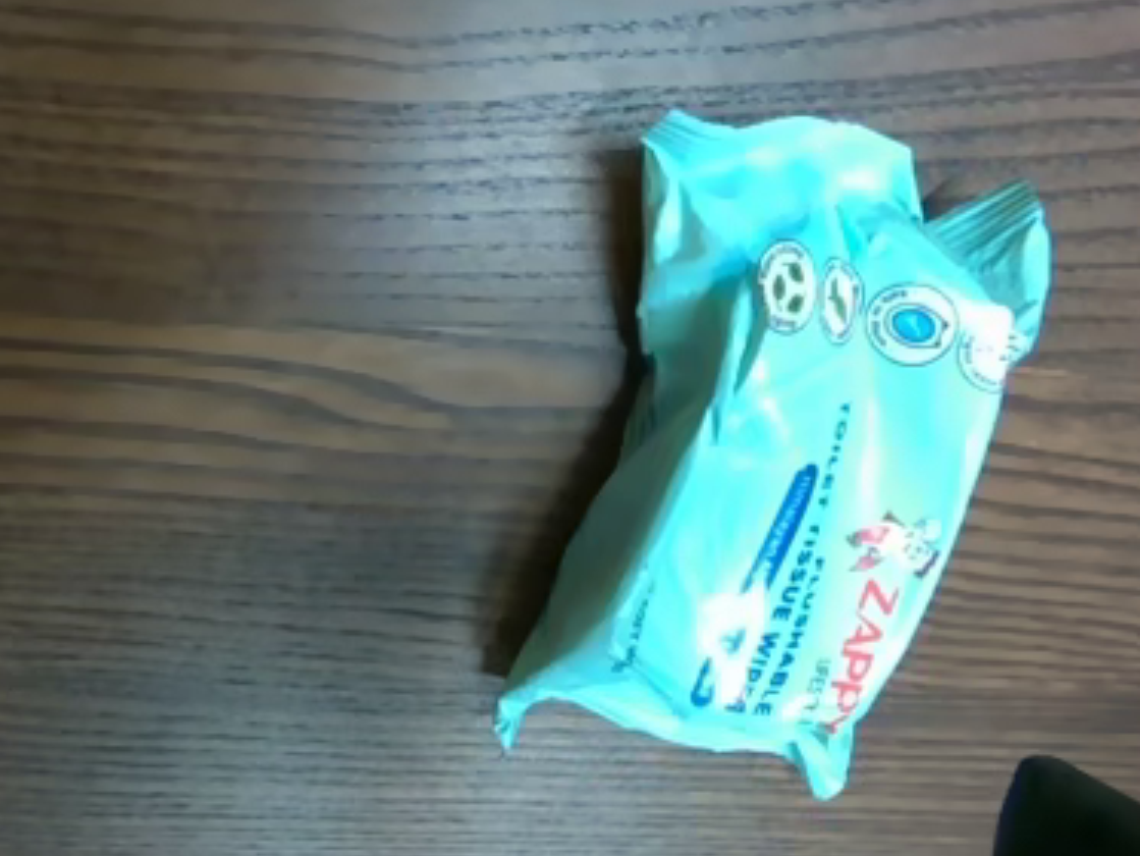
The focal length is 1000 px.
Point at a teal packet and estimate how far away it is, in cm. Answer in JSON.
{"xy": [842, 316], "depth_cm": 15.8}
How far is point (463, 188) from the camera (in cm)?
18.0
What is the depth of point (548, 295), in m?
0.187
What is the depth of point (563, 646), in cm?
18.0
